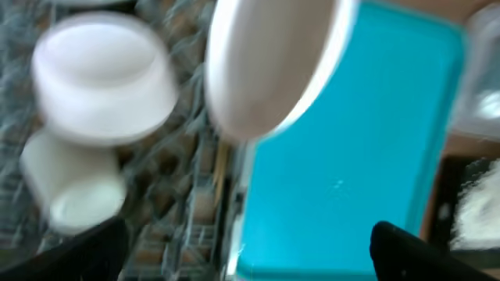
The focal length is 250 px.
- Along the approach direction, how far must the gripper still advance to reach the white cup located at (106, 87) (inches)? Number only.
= 4.7
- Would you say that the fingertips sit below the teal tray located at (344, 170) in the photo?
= Yes.
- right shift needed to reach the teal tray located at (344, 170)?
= Yes.
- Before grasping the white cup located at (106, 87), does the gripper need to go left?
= Yes.
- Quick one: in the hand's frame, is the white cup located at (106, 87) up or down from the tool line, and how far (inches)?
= 1.0 up
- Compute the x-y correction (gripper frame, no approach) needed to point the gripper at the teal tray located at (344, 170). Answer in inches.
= 5.5 right, then 5.2 down
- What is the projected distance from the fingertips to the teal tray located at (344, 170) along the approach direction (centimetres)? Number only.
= 25.0
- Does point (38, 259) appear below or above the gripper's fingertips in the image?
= Below.
